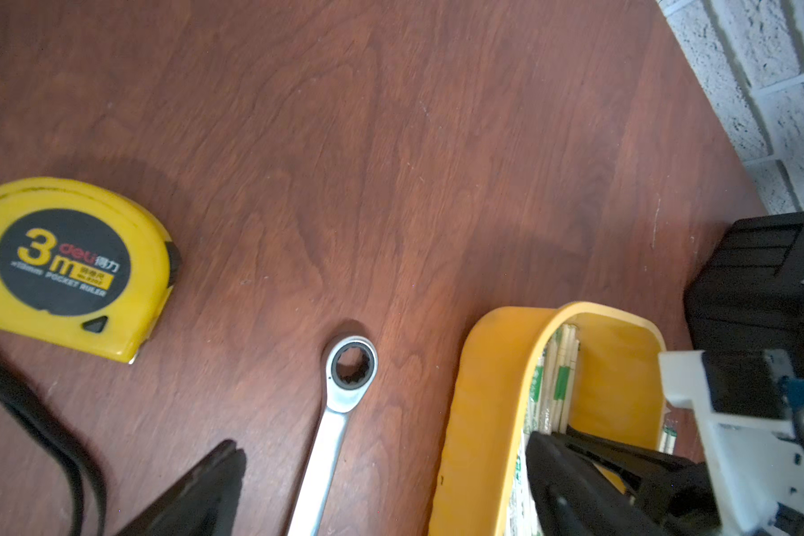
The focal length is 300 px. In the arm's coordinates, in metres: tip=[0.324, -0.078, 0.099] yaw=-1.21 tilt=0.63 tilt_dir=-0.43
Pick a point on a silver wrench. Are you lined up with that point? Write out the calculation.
Silver wrench: at (337, 403)
Going straight down, the gripper lands at: (326, 366)
Error right in the image ≈ 0.007 m
Error up in the image ≈ -0.021 m
Image right, in the arm's axes = (cos(yaw), sin(yaw)) = (cos(-1.21), sin(-1.21)) = (0.353, -0.936)
Image up, in the arm's axes = (-sin(yaw), cos(yaw)) = (0.936, 0.353)
Move = error right × image right + error up × image up = 0.007 × (0.353, -0.936) + (-0.021) × (0.936, 0.353) = (-0.017, -0.014) m
Target = tip + move = (0.324, -0.078) + (-0.017, -0.014) = (0.307, -0.092) m
Distance to move = √((-0.017)² + (-0.014)²) = 0.022 m
Lined up (within 0.02 m)? 0.022 ≥ 0.02, so no
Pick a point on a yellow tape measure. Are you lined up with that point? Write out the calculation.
Yellow tape measure: at (59, 265)
Going straight down, the gripper lands at: (326, 366)
Error right in the image ≈ -0.095 m
Error up in the image ≈ 0.053 m
Image right, in the arm's axes = (cos(yaw), sin(yaw)) = (cos(-1.21), sin(-1.21)) = (0.353, -0.936)
Image up, in the arm's axes = (-sin(yaw), cos(yaw)) = (0.936, 0.353)
Move = error right × image right + error up × image up = -0.095 × (0.353, -0.936) + 0.053 × (0.936, 0.353) = (0.016, 0.108) m
Target = tip + move = (0.324, -0.078) + (0.016, 0.108) = (0.340, 0.030) m
Distance to move = √(0.016² + 0.108²) = 0.109 m
Lined up (within 0.02 m)? 0.109 ≥ 0.02, so no
